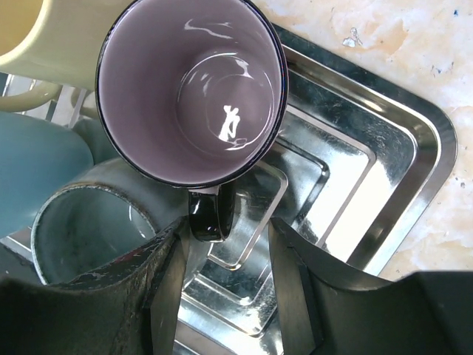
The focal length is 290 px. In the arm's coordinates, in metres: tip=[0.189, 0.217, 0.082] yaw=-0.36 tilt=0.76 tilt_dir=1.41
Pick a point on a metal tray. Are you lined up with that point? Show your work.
Metal tray: at (362, 155)
Going straight down, the gripper lands at: (236, 210)
Gap right in the picture ≈ 0.079 m
Gap up in the picture ≈ 0.031 m
Picture right, in the arm's axes = (cos(yaw), sin(yaw)) = (cos(-0.36), sin(-0.36)) = (0.936, -0.352)
Picture up, in the arm's axes = (-sin(yaw), cos(yaw)) = (0.352, 0.936)
Move = gap right · picture right + gap up · picture up = 0.079 · (0.936, -0.352) + 0.031 · (0.352, 0.936) = (0.085, 0.001) m
Target = tip + move = (0.189, 0.217) + (0.085, 0.001) = (0.274, 0.218) m
Length of the move = √(0.085² + 0.001²) = 0.085 m
Lined up (within 0.02 m)? 0.085 ≥ 0.02, so no
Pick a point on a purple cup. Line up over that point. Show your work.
Purple cup: at (191, 92)
Going straight down, the gripper lands at: (236, 210)
Gap right in the picture ≈ -0.037 m
Gap up in the picture ≈ 0.073 m
Picture right, in the arm's axes = (cos(yaw), sin(yaw)) = (cos(-0.36), sin(-0.36)) = (0.936, -0.352)
Picture up, in the arm's axes = (-sin(yaw), cos(yaw)) = (0.352, 0.936)
Move = gap right · picture right + gap up · picture up = -0.037 · (0.936, -0.352) + 0.073 · (0.352, 0.936) = (-0.009, 0.081) m
Target = tip + move = (0.189, 0.217) + (-0.009, 0.081) = (0.180, 0.298) m
Length of the move = √((-0.009)² + 0.081²) = 0.081 m
Lined up before the move (within 0.02 m)? 0.081 ≥ 0.02, so no
